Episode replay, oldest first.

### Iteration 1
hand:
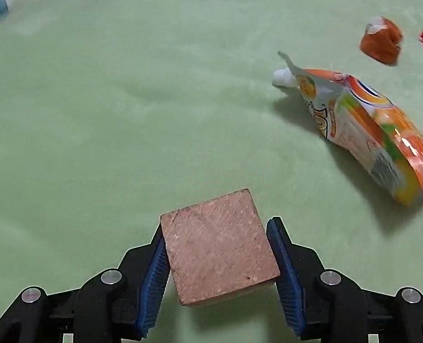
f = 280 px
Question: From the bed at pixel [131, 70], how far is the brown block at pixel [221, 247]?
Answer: 24.5 centimetres

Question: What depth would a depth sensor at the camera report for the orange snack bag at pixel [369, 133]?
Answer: 15.5 centimetres


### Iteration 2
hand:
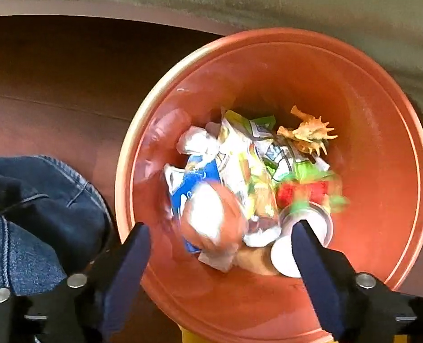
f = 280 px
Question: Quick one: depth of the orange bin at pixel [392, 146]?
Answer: 20.4 centimetres

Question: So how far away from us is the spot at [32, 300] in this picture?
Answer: 6.5 centimetres

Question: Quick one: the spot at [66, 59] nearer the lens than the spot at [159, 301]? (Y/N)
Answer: N

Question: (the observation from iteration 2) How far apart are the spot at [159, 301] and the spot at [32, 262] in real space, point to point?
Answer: 7.7 centimetres

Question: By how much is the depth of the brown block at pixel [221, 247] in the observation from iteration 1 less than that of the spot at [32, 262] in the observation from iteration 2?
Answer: 2.2 centimetres

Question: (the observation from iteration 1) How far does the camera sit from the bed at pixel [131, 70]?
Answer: 27.9 centimetres

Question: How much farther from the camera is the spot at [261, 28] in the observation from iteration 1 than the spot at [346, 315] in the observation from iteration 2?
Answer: 24.9 centimetres

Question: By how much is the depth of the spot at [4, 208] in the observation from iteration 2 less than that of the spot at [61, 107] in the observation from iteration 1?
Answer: 10.0 centimetres

